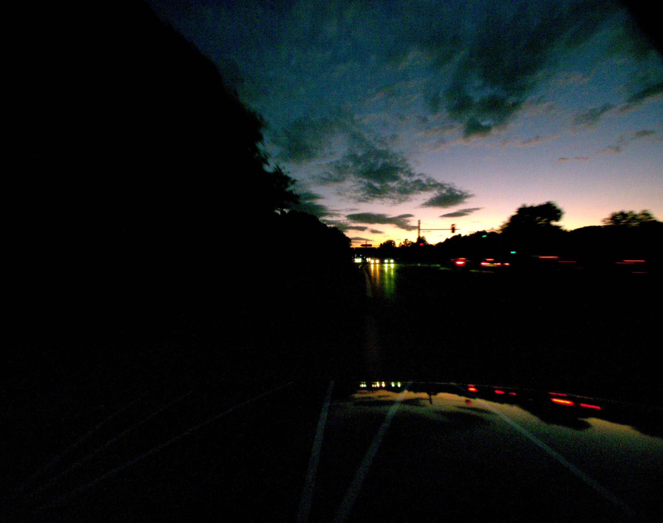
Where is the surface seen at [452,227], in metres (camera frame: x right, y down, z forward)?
(18.00, -5.55, 34.99)

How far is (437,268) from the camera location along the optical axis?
27.2 metres

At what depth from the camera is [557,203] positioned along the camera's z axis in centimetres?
4023

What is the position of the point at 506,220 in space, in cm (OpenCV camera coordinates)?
(4043, -1015, 5433)

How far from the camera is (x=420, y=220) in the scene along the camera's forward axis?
3577 centimetres

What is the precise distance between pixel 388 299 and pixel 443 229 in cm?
3095

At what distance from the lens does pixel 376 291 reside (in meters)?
11.3

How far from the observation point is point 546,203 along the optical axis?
40296mm

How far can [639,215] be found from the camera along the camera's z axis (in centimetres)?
4896

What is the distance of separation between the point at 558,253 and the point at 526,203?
427 inches

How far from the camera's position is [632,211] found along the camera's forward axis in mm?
50257

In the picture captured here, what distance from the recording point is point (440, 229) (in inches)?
1399

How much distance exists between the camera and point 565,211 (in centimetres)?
4041

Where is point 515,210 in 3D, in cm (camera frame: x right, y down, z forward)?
(4026, -1179, 5139)
